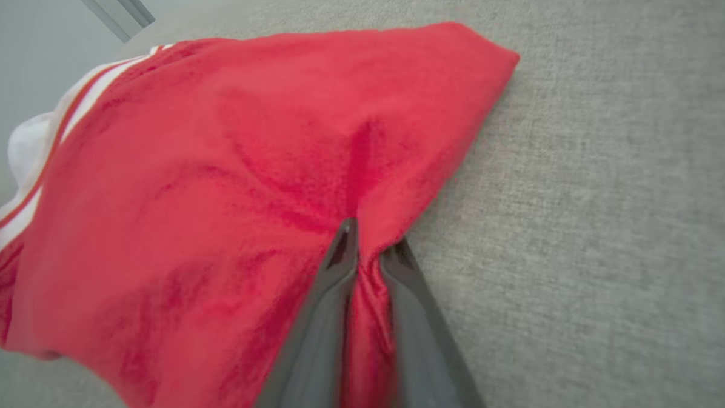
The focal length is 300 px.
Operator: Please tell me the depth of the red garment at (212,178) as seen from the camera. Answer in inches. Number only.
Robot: 4.1
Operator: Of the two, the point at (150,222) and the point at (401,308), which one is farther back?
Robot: point at (150,222)
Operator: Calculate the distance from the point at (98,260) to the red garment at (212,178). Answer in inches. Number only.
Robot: 2.0
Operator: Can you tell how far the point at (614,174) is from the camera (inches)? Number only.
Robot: 3.4
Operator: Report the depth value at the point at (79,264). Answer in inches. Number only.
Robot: 4.2
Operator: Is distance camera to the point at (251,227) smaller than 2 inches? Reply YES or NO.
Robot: NO
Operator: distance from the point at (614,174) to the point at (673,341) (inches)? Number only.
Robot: 1.8
